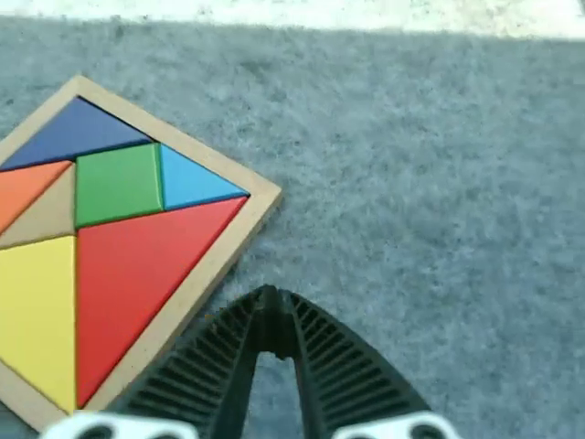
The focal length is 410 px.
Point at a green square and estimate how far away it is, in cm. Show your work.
Location: (119, 180)
Endpoints: (76, 192), (160, 177)
Span in pixels = √((160 − 76)² + (192 − 177)²) = 85 px
True span ≈ 3.4 cm
Depth = focal length × true span / span in pixels = 410 × 3.4 / 85 = 16.4 cm
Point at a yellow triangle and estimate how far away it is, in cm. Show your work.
Location: (37, 272)
Endpoints: (37, 243), (38, 390)
Span in pixels = √((38 − 37)² + (390 − 243)²) = 147 px
True span ≈ 5.5 cm
Depth = focal length × true span / span in pixels = 410 × 5.5 / 147 = 15.3 cm
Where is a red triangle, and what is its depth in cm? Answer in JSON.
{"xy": [134, 261], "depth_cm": 15.5}
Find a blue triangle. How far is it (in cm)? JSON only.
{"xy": [82, 130], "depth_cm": 18.5}
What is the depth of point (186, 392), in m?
0.084
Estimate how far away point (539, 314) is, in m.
0.153
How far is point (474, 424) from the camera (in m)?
0.139
